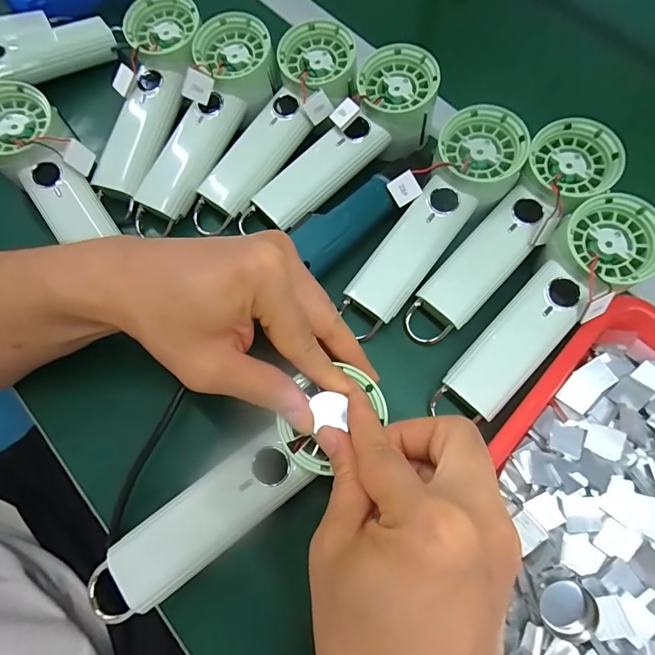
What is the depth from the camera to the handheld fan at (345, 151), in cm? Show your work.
Opposite edges: (429, 53), (282, 231)
True size parallel to the image plane ~ 18.8 cm
Size in the image = sqrt((429 - 282)**2 + (231 - 53)**2) = 231 px
Focal length ~ 400 px
Distance from the camera = focal length * true size / size in the image = 400 * 18.8 / 231 = 32.6 cm
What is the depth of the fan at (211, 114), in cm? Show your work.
Opposite edges: (249, 14), (164, 237)
True size parallel to the image plane ~ 19.2 cm
Size in the image = sqrt((249 - 164)**2 + (237 - 14)**2) = 239 px
Distance from the camera = focal length * true size / size in the image = 400 * 19.2 / 239 = 32.1 cm
